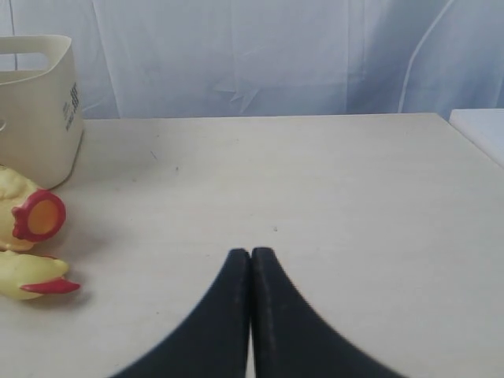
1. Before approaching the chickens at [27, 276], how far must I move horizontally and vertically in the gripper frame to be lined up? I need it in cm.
Left: 18.5 cm, then down: 12.1 cm
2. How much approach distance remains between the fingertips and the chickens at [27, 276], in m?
0.178 m
